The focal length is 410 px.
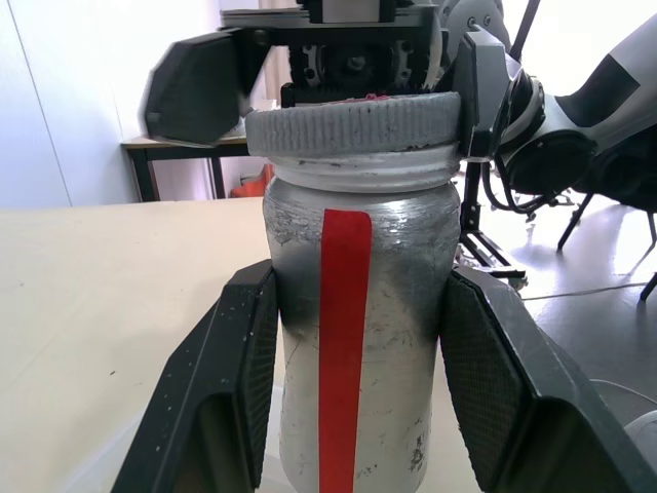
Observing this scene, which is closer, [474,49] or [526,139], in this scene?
[474,49]

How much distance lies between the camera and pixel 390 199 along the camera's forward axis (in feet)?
0.246

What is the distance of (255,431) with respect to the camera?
69 mm

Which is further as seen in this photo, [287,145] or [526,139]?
[526,139]

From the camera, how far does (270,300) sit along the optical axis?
88 mm

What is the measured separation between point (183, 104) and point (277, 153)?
46mm

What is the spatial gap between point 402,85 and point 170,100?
85mm

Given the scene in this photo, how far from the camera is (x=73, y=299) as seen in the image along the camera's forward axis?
17.14 inches

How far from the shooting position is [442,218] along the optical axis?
79 mm

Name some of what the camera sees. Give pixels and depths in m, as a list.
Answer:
- jar (359, 338): 0.082 m

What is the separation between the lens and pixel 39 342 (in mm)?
366

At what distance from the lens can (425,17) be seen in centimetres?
13.4

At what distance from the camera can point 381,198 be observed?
0.246 feet

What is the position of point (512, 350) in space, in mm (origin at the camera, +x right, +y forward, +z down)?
(28, 62, 16)

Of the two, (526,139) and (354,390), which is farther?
(526,139)

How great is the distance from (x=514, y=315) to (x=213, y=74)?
0.103 m

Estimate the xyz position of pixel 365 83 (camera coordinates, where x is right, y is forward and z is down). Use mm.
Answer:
(14, 149, -60)

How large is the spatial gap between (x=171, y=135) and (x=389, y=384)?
0.266ft
